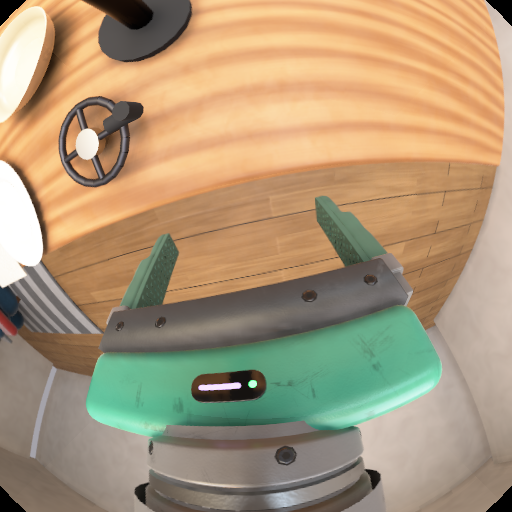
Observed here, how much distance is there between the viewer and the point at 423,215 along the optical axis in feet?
3.84

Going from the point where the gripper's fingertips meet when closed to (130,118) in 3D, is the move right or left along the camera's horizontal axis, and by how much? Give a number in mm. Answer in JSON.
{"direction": "left", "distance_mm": 100}

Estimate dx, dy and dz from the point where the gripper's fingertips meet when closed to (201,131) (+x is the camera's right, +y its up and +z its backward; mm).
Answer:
(-56, 129, -64)

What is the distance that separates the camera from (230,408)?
1.50 inches

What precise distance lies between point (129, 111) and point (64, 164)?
0.16 metres

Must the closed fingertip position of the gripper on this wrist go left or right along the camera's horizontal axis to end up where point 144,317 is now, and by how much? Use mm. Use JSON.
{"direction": "left", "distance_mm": 31}

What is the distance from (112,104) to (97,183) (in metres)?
0.10

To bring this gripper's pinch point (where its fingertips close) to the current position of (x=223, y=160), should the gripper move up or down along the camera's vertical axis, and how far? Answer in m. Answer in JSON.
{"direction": "up", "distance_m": 0.098}

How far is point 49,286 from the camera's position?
1.29m

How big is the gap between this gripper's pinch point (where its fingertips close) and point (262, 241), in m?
1.07

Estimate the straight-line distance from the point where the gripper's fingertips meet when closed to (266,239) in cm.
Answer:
106.6

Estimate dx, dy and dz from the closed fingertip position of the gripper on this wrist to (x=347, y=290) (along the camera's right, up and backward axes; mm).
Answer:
(38, -33, 93)

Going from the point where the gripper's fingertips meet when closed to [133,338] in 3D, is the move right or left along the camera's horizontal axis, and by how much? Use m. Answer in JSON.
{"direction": "left", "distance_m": 0.033}

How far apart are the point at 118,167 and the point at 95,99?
0.10 m

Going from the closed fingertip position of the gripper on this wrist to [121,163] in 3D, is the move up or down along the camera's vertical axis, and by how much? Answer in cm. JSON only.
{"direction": "up", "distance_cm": 8.7}

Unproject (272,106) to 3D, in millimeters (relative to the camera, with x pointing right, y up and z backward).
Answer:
(20, 179, -203)

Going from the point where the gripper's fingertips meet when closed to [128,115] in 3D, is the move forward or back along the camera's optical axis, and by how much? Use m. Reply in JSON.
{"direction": "back", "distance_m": 0.030}

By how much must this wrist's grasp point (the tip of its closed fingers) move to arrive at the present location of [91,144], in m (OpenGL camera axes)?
(-0.186, 0.110, -0.016)

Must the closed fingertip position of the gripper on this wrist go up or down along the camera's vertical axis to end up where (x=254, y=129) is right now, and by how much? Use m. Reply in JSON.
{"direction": "up", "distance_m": 0.131}

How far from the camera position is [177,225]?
1.11m
